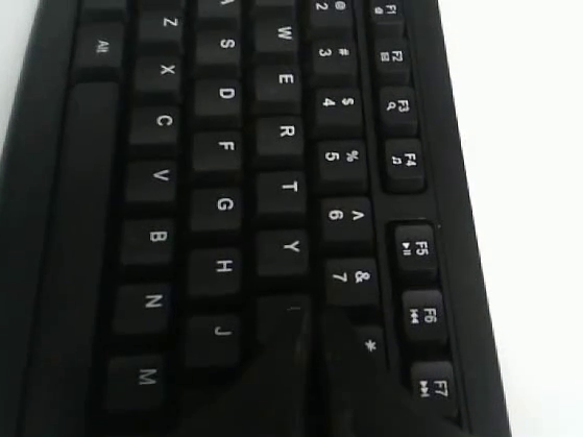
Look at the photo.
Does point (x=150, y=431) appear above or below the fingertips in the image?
In the image, point (x=150, y=431) is below the fingertips.

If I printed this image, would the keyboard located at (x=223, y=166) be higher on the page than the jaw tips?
Yes.

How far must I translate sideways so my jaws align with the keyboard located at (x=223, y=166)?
Probably 2.6 cm to the left.

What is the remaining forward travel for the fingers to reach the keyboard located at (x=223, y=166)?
Roughly 5.1 cm ahead of the tips.

